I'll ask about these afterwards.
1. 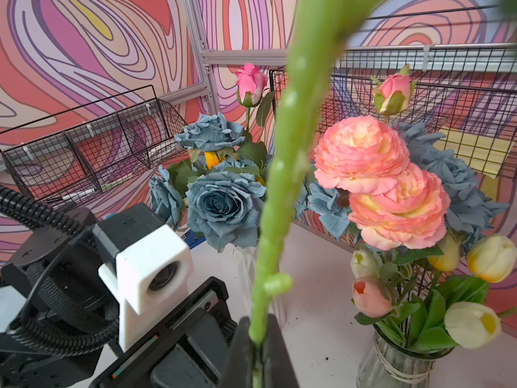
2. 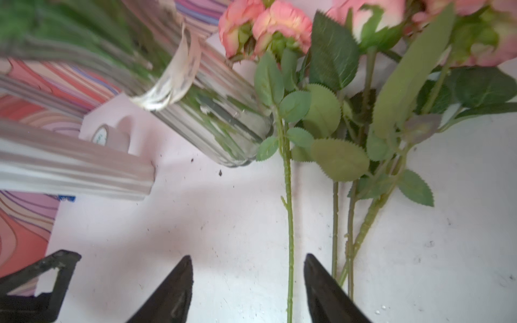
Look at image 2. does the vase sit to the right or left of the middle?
left
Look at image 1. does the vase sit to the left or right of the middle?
right
